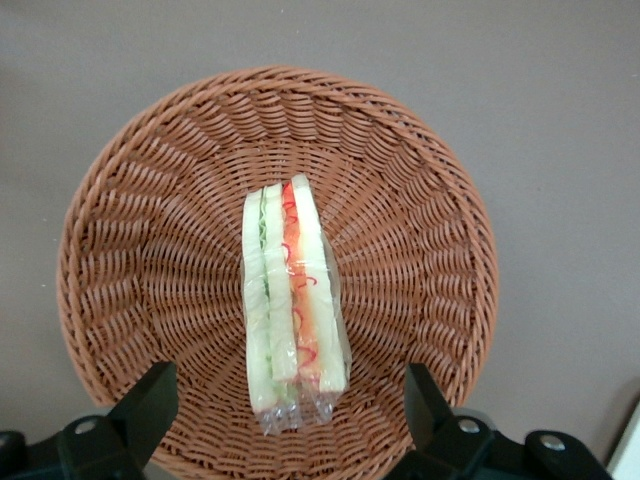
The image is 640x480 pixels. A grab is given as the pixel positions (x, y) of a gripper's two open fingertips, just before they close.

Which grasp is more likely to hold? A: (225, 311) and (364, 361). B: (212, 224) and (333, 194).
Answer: A

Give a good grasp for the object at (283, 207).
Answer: [[235, 326], [351, 306]]

